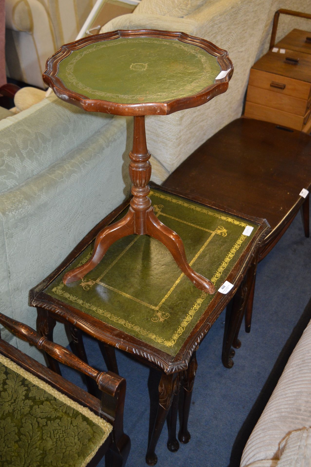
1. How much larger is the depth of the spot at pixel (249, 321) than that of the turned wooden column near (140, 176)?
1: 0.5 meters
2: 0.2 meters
1
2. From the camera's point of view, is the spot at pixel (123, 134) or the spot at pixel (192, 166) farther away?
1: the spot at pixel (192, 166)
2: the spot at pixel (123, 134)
1
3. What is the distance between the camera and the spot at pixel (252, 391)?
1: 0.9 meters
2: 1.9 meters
2
